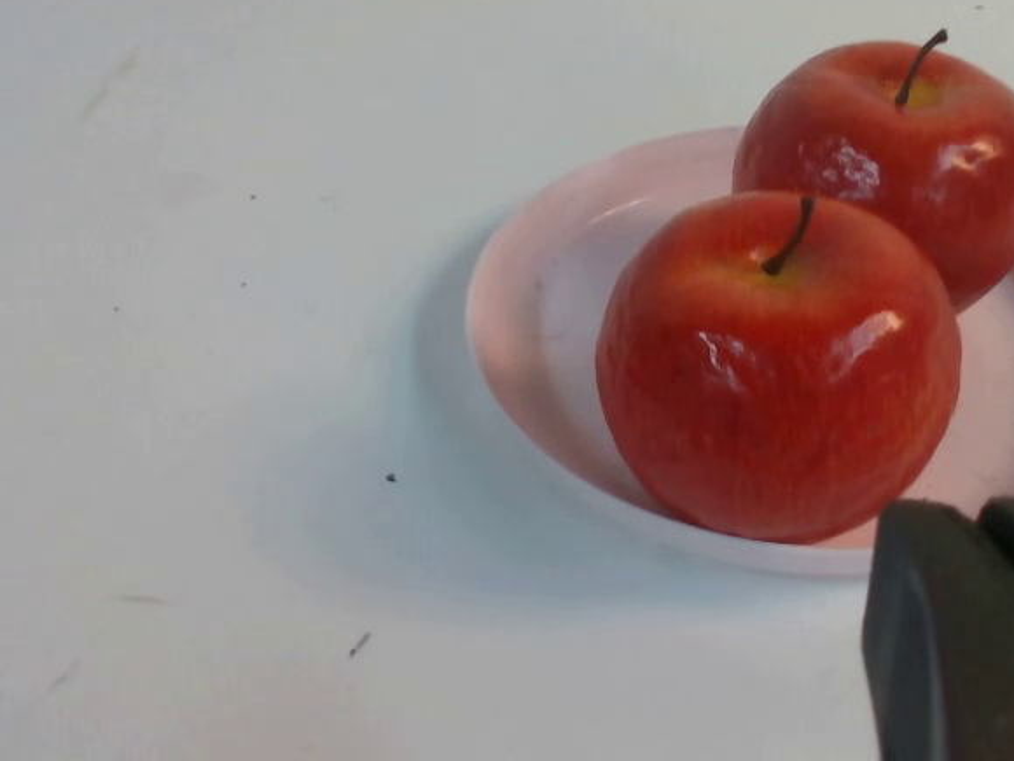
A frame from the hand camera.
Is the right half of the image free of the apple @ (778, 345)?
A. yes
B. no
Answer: B
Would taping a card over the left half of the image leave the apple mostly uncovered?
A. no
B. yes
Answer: B
